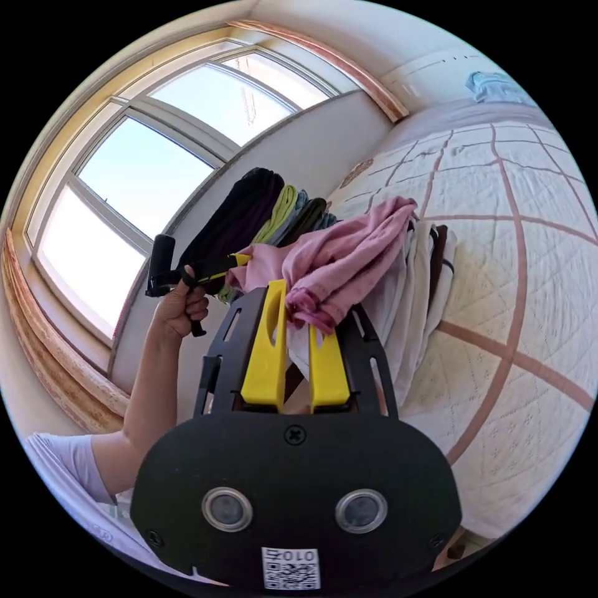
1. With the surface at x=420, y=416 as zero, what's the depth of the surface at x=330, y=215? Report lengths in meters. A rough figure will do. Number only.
0.35
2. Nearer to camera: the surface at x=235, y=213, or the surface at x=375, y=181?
surface at x=235, y=213
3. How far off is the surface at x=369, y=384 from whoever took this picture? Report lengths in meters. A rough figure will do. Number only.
0.06
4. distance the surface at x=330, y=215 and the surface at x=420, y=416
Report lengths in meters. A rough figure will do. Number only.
0.52
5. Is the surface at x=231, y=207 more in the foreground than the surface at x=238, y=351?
No.
